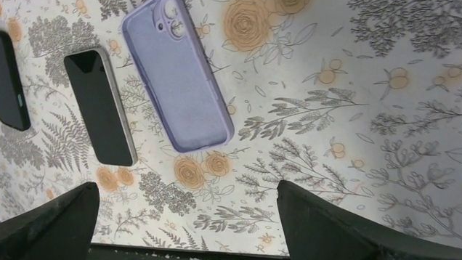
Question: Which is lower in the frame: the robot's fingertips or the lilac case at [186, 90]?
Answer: The robot's fingertips are lower in the frame.

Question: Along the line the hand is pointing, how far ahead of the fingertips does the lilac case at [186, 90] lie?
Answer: 16.3 cm in the pointing direction.

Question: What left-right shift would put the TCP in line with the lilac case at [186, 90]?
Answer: Looks like 0.2 cm left.

